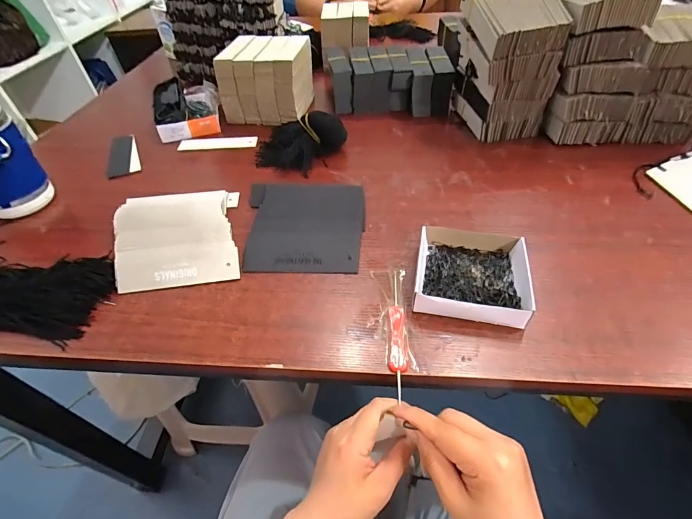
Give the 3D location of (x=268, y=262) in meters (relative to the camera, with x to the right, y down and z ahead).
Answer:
(-0.085, 0.003, 0.395)

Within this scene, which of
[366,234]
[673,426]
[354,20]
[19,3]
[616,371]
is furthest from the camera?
[19,3]

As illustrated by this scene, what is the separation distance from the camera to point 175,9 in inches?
27.99

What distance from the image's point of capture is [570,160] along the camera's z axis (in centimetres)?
52.8

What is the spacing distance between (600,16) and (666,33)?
99 millimetres

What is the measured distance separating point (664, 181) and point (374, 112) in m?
0.44

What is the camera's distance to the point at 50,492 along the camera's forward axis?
910 millimetres

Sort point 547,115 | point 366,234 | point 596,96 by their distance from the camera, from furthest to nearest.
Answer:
point 547,115 > point 596,96 > point 366,234

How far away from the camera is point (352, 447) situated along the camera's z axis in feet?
0.87

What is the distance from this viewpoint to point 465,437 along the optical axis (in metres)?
0.23

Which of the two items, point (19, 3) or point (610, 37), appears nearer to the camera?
point (610, 37)

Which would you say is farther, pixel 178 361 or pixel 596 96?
pixel 596 96

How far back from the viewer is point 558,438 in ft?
3.18

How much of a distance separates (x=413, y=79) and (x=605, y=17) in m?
0.26

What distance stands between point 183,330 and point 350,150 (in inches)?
14.64

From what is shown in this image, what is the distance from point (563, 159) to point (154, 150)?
0.64m

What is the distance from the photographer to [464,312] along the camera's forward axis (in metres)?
0.34

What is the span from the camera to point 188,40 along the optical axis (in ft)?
2.43

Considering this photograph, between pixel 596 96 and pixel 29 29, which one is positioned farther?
pixel 29 29

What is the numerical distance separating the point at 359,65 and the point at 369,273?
429 mm

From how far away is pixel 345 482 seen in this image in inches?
10.19

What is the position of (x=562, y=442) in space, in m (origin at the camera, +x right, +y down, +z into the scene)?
(0.577, 0.486, 0.961)

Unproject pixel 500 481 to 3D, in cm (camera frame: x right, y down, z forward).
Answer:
(9.2, 13.3, 21.6)
